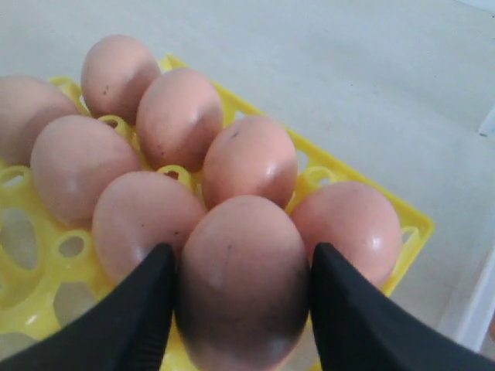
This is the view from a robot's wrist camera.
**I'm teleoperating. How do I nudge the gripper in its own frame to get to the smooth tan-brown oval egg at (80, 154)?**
6.4 cm to the left; 2.5 cm up; 4.2 cm forward

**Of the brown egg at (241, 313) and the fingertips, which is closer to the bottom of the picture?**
the brown egg at (241, 313)

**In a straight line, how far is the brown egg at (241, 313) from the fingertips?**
2.3 cm

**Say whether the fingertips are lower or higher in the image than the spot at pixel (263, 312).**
higher

